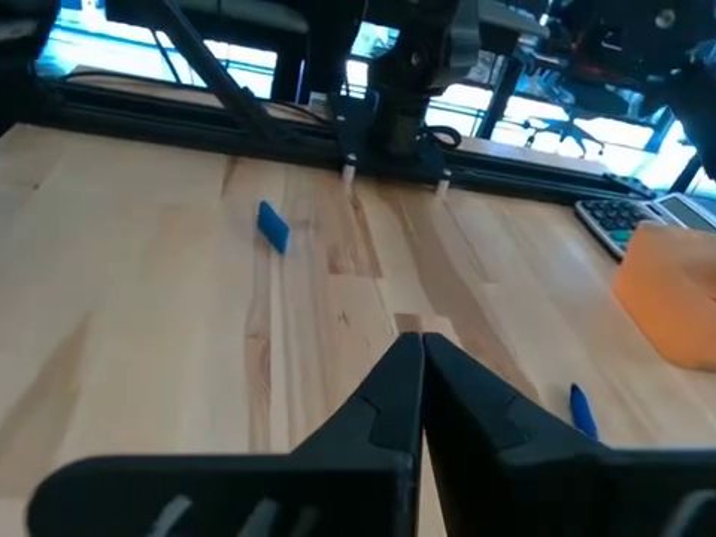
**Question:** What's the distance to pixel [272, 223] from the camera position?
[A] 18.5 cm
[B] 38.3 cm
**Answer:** [B]

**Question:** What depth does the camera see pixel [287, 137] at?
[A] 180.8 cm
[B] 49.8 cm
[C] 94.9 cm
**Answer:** [B]

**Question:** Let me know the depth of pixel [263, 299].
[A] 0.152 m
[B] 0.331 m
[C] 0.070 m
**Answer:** [B]

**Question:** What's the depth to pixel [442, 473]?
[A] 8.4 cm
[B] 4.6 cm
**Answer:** [A]

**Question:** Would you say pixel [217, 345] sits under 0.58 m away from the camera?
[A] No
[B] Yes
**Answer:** [B]

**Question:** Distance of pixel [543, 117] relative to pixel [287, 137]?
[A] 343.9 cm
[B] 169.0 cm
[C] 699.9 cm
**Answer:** [A]

